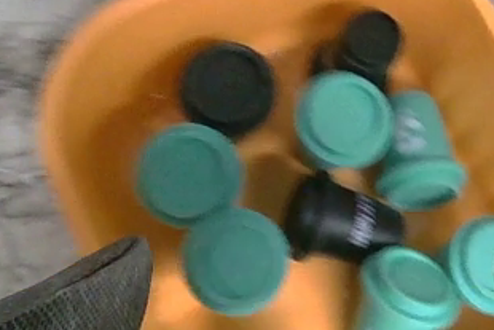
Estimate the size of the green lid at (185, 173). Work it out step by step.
True size ≈ 3.6 cm
Edges: (139, 196), (234, 149)
Apparent size = √((234 − 139)² + (196 − 149)²) = 106 px
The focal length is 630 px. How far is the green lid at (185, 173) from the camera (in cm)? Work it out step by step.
Depth = focal length × true size ÷ apparent size = 630 × 3.6 ÷ 106 = 21.4 cm
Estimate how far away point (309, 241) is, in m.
0.227
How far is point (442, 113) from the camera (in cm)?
27.5
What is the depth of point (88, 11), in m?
0.264
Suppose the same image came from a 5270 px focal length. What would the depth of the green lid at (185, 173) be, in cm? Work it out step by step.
Depth = focal length × true size ÷ apparent size = 5270 × 3.6 ÷ 106 = 179.0 cm
